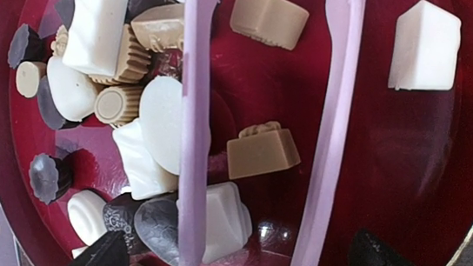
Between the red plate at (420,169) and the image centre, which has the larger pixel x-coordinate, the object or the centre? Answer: The object
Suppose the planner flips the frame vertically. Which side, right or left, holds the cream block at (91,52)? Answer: Left
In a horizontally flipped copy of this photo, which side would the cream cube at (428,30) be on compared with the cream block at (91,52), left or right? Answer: Left
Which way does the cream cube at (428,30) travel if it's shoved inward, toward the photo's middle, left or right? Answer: Left
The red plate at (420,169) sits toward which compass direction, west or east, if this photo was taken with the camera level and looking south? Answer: West
